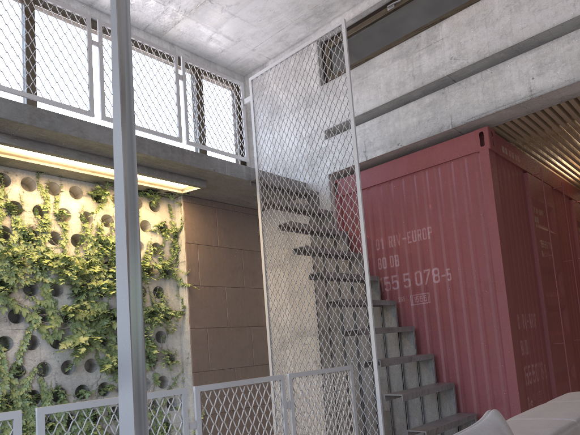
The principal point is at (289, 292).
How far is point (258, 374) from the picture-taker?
6.38 metres

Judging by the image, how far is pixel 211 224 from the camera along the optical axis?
241 inches

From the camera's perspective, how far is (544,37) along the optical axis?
177 inches

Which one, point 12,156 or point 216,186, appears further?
point 216,186

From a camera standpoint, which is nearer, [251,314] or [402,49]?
[402,49]

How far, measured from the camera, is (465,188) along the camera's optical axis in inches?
196

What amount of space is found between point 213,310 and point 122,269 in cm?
427

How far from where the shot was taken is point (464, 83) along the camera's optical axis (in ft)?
16.1

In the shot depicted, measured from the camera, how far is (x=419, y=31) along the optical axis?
17.5ft

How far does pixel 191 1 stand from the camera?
5555mm

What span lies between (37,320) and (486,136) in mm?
4626

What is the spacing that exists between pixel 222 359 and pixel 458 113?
12.3ft

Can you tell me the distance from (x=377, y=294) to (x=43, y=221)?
138 inches

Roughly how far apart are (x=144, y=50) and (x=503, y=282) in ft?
16.0

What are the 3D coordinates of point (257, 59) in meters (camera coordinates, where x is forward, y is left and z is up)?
(6.78, 0.44, 3.17)

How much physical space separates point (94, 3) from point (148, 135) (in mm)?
1466

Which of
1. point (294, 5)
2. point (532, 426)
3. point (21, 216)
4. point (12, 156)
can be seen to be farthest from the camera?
point (294, 5)

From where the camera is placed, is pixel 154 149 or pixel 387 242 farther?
pixel 387 242

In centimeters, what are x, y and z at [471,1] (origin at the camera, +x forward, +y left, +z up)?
(493, -180, 288)

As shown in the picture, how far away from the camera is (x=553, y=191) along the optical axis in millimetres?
6436

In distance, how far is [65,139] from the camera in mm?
4179

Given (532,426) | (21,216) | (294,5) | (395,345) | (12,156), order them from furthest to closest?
(294,5)
(395,345)
(21,216)
(12,156)
(532,426)

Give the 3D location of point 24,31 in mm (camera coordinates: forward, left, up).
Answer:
(4958, 2649, 2604)
